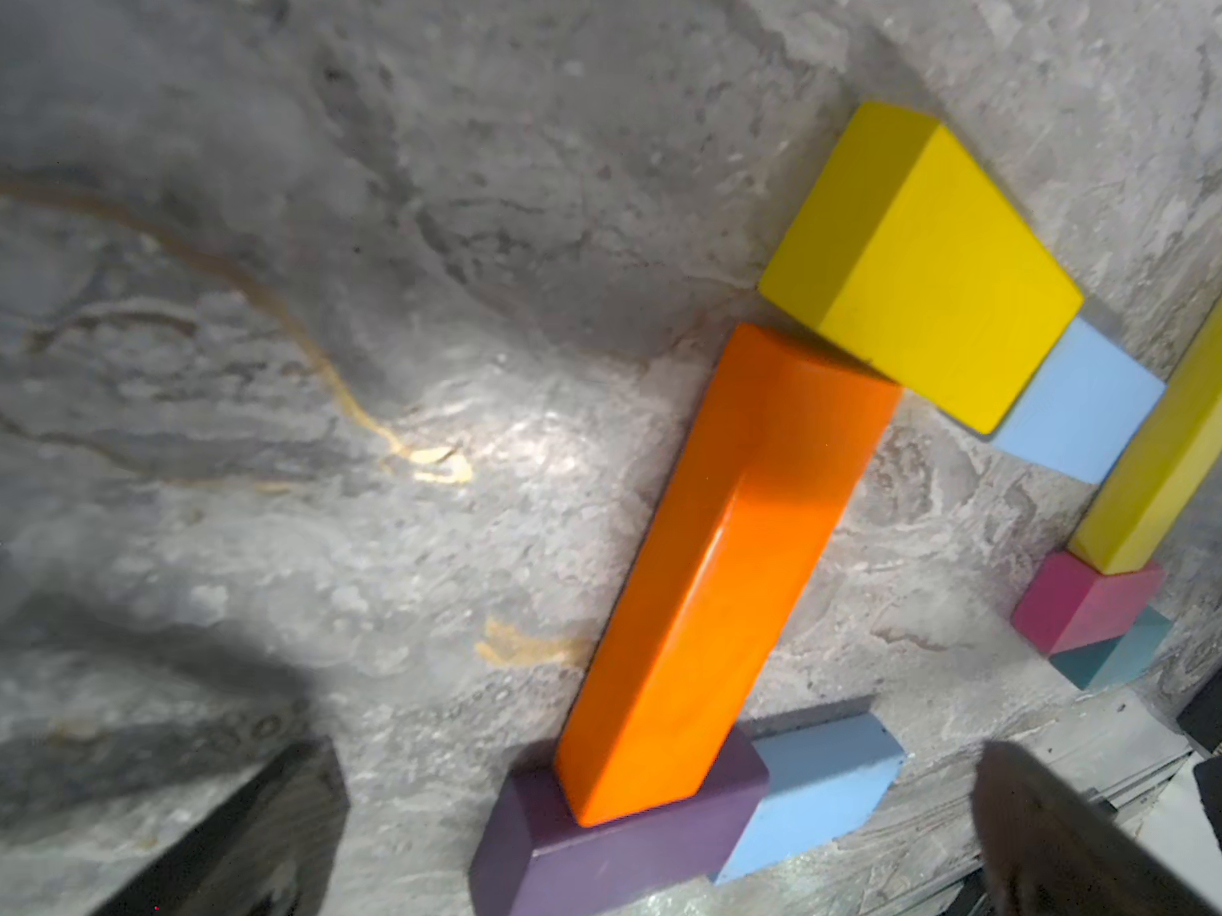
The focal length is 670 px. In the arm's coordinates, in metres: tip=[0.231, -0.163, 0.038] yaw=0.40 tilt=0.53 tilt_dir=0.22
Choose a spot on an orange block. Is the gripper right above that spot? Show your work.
Orange block: at (724, 564)
Going straight down, the gripper lands at: (569, 628)
Error right in the picture ≈ 0.023 m
Error up in the picture ≈ 0.015 m
Picture right, in the arm's axes = (cos(yaw), sin(yaw)) = (cos(0.40), sin(0.40)) = (0.921, 0.389)
Picture up, in the arm's axes = (-sin(yaw), cos(yaw)) = (-0.389, 0.921)
Move = error right × picture right + error up × picture up = 0.023 × (0.921, 0.389) + 0.015 × (-0.389, 0.921) = (0.015, 0.023) m
Goal = tip + move = (0.231, -0.163) + (0.015, 0.023) = (0.246, -0.140) m
Distance to move = √(0.015² + 0.023²) = 0.027 m
Lined up (within 0.02 m)? 0.027 ≥ 0.02, so no
